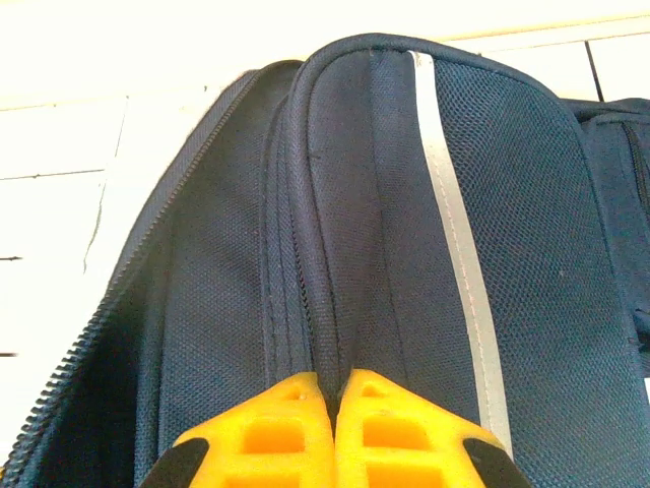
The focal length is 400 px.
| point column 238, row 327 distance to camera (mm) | 114 |
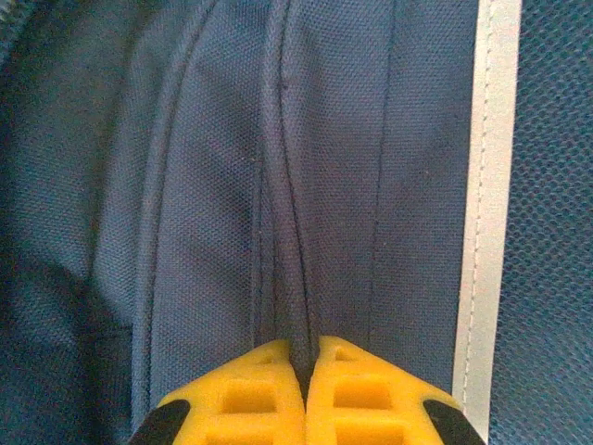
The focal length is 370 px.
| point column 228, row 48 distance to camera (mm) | 92 |
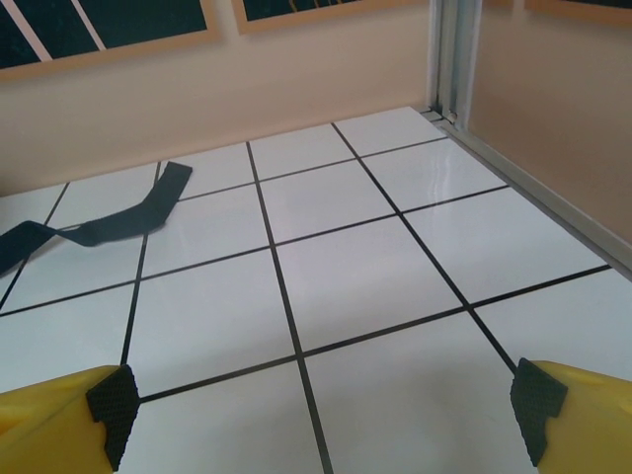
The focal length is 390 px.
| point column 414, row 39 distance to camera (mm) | 455 |
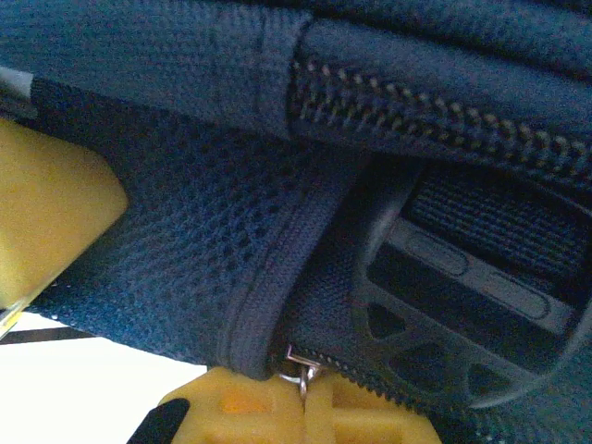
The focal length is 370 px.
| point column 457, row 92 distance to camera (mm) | 45 |
